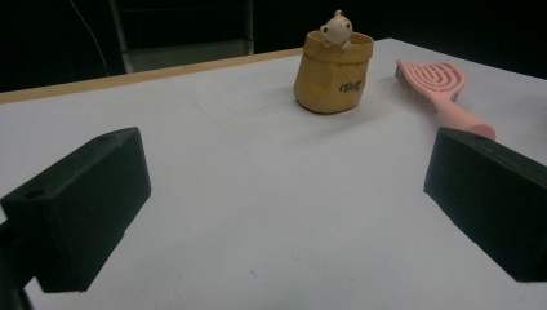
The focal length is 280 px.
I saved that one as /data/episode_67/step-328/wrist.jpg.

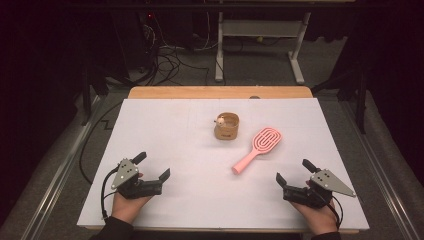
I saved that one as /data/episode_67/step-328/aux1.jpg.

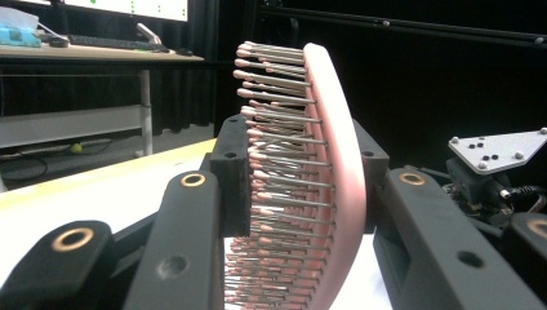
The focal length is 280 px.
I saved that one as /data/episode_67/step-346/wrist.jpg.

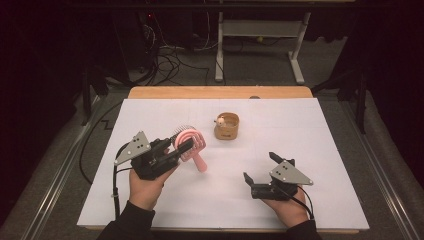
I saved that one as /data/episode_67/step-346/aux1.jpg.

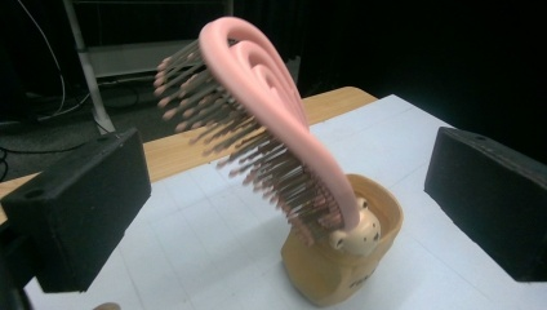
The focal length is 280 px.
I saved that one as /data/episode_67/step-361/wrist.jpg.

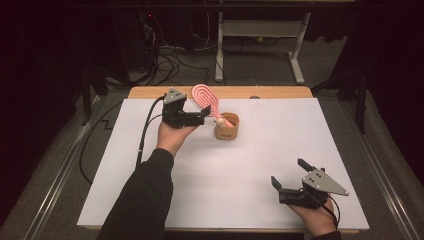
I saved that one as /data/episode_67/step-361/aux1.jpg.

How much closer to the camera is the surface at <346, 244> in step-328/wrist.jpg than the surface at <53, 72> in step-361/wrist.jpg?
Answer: 108.2 cm
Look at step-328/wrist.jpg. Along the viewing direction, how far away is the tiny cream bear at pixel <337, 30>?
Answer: 26.7 cm
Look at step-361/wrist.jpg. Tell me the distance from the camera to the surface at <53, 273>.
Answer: 5.7 cm
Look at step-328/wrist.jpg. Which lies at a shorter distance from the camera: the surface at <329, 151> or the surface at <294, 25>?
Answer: the surface at <329, 151>
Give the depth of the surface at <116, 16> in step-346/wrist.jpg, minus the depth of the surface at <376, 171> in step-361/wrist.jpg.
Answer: 109.2 cm
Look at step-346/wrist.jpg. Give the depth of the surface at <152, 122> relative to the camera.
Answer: 227.8 cm
